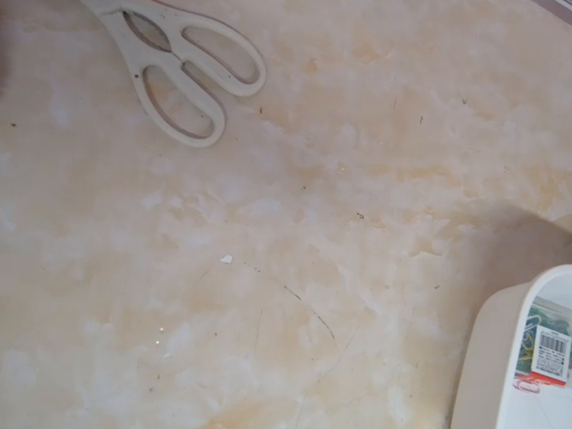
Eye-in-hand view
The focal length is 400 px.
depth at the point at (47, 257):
25 cm
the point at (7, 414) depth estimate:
23 cm
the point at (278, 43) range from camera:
31 cm
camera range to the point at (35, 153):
26 cm
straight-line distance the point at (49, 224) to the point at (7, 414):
10 cm
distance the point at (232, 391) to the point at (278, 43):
23 cm
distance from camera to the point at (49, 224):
25 cm
